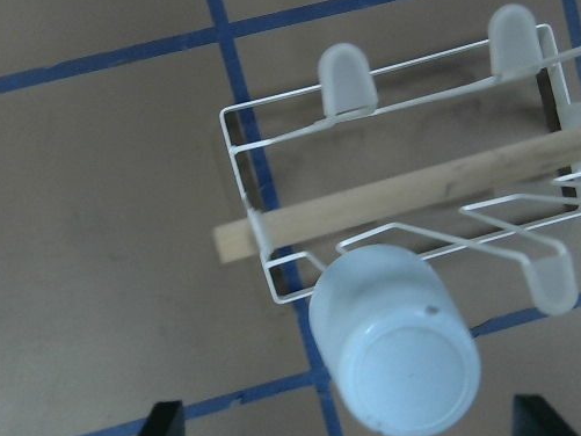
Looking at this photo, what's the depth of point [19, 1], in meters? about 0.336 m
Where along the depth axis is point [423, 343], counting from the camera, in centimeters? about 20.9 cm
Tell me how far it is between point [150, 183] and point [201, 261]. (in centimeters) about 6.0 cm
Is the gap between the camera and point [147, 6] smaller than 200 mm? no
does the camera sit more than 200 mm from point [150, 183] yes
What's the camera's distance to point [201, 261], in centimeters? about 35.8 cm
